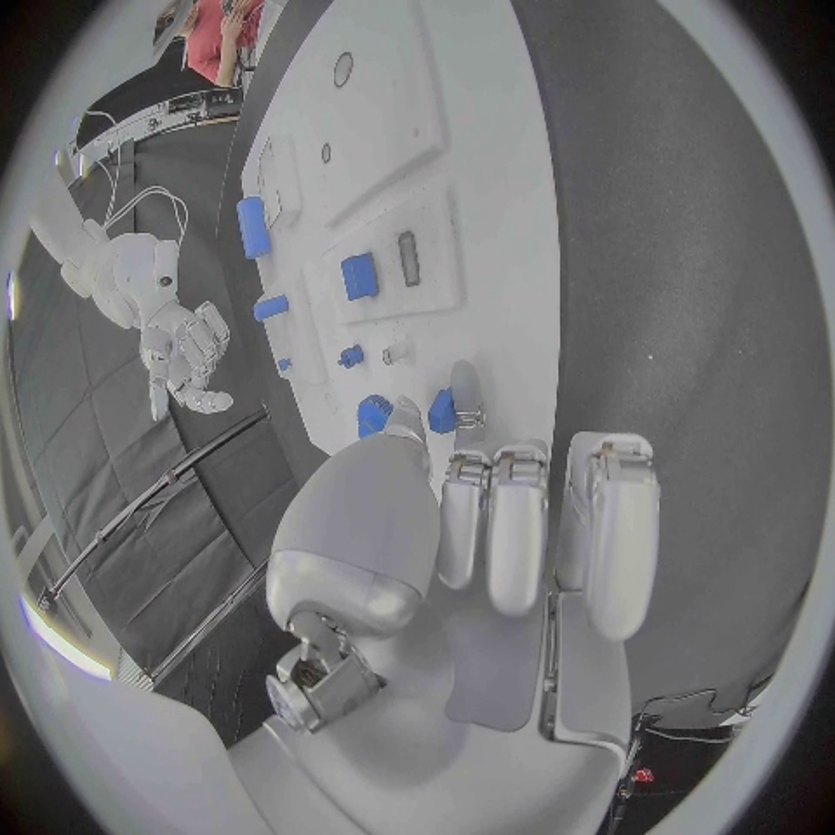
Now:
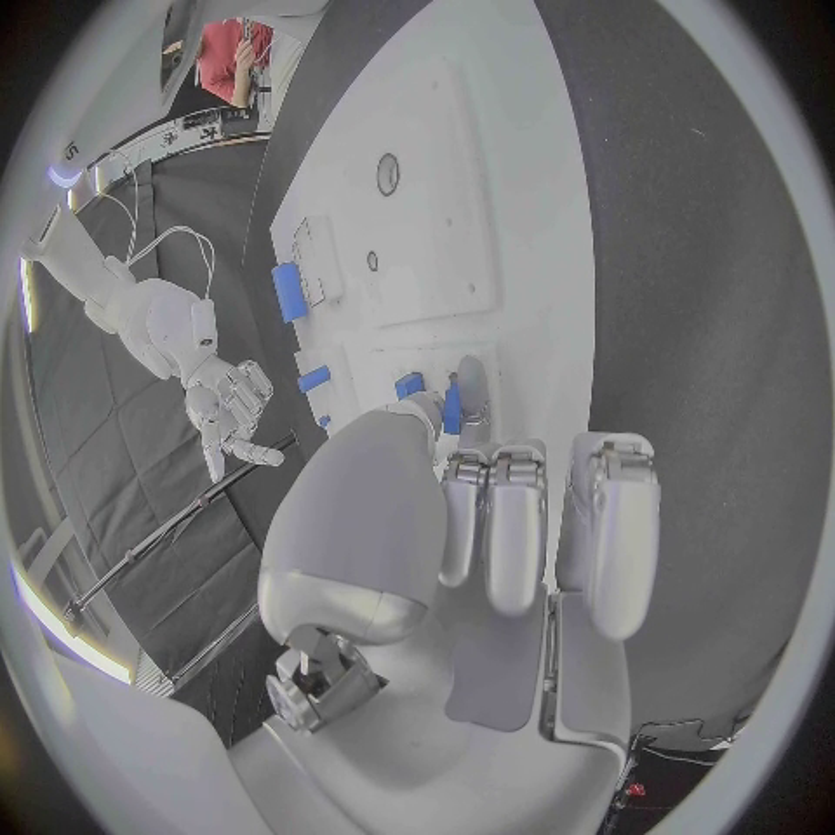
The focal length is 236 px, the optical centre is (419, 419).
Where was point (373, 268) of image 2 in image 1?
[326, 160]
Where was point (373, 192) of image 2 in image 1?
[329, 88]
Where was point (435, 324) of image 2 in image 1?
[385, 197]
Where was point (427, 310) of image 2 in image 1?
[375, 179]
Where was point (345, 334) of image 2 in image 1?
[303, 255]
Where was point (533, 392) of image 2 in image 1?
[491, 234]
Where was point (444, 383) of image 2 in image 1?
[393, 254]
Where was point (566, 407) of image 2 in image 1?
[531, 241]
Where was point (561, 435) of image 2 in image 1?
[530, 281]
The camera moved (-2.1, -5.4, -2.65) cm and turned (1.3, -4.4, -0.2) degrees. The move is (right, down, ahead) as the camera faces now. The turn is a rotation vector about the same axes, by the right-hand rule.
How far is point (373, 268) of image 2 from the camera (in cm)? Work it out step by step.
In image 1: (326, 160)
Lens distortion: too large to triangulate
Estimated depth: about 15.7 cm
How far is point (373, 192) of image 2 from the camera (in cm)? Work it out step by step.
In image 1: (329, 88)
Lens distortion: too large to triangulate
Estimated depth: about 13.0 cm
